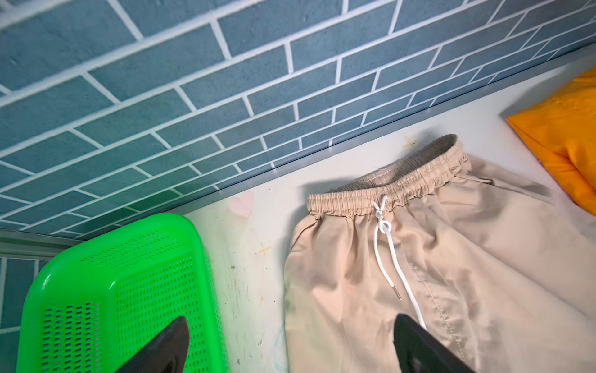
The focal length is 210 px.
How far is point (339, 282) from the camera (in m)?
0.343
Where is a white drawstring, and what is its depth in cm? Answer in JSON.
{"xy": [383, 222], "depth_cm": 35.7}
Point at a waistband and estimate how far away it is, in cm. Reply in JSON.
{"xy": [410, 177], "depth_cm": 36.4}
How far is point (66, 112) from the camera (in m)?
0.201
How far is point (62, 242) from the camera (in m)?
0.390
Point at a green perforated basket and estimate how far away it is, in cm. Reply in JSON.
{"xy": [110, 292], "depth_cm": 37.7}
